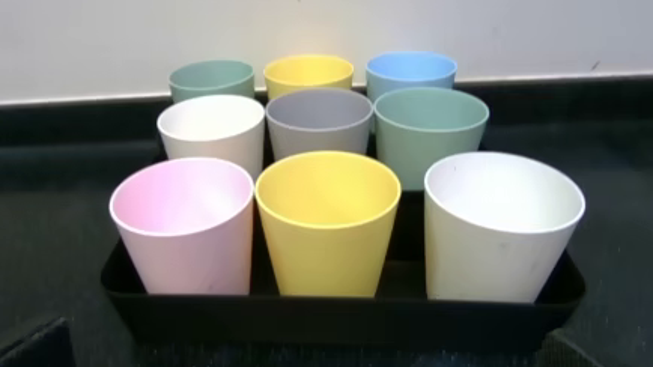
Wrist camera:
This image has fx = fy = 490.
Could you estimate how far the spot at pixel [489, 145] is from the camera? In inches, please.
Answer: Depth: 19.1 in.
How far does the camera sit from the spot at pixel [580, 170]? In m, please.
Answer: Maybe 0.448 m.
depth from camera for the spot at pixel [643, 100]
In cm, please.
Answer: The spot at pixel [643, 100] sits about 51.4 cm away.
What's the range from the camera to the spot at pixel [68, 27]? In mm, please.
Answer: Approximately 444 mm.
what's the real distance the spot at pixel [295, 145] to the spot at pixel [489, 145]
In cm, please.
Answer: It's about 23.2 cm.
